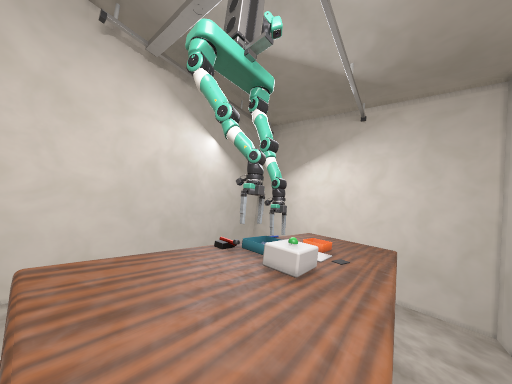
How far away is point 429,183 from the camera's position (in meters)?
2.19

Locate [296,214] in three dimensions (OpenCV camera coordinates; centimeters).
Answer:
(70.4, 39.1, 317.6)

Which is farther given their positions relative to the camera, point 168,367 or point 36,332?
point 36,332

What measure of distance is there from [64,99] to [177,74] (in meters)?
1.20

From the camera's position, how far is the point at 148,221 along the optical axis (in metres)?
2.14

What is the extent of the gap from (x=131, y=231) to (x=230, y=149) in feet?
6.01

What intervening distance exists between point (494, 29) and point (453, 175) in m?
1.31

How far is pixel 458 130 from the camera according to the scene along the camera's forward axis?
209.2cm

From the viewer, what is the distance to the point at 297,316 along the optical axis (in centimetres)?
40.6

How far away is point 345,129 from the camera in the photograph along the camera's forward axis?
2.85m

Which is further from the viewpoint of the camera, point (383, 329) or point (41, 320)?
point (383, 329)

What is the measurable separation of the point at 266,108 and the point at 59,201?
75.07 inches

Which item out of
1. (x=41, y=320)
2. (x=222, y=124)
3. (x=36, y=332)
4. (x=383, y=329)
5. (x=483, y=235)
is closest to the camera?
(x=36, y=332)

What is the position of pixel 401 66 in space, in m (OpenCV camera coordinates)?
(1.514, -1.306, 1.901)

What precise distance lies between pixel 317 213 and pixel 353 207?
53.4 centimetres

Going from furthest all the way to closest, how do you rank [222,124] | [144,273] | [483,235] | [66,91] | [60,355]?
[483,235], [66,91], [222,124], [144,273], [60,355]

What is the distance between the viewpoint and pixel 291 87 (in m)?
2.46

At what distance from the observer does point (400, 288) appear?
2224 millimetres

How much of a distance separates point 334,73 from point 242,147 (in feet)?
6.84

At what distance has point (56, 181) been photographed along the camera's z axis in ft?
5.09

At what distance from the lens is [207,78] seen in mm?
794

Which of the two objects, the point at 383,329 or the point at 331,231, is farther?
the point at 331,231

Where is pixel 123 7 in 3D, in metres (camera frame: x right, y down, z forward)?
(-1.201, -1.673, 1.656)
